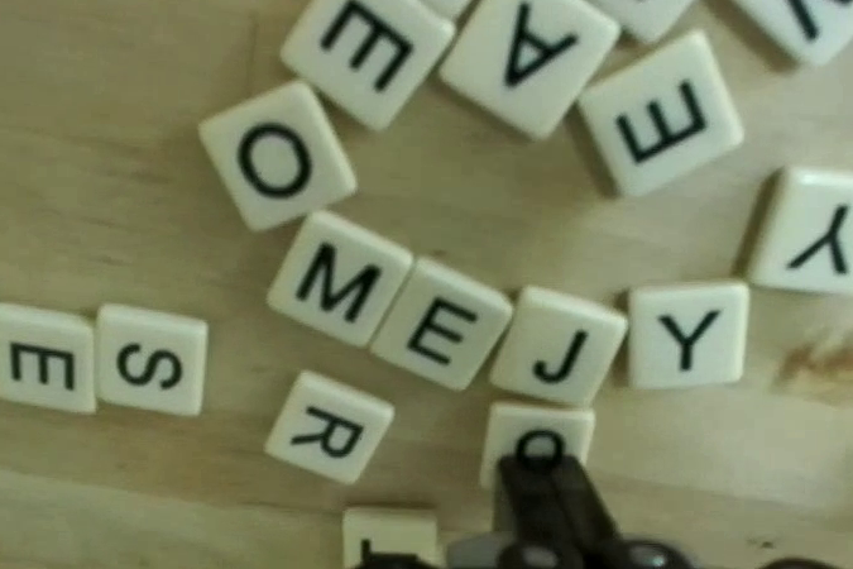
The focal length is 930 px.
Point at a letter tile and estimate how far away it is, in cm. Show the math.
Pixel: (273, 143)
Endpoints: (250, 100), (306, 212)
Size in pixels = sqrt((306 - 250)^2 + (212 - 100)^2) = 125 px
Real size: about 1.8 cm
Distance = focal length * real size / size in pixels = 930 * 1.8 / 125 = 13.4 cm
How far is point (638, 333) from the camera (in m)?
0.154
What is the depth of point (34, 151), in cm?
14.5
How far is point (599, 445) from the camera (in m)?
0.173
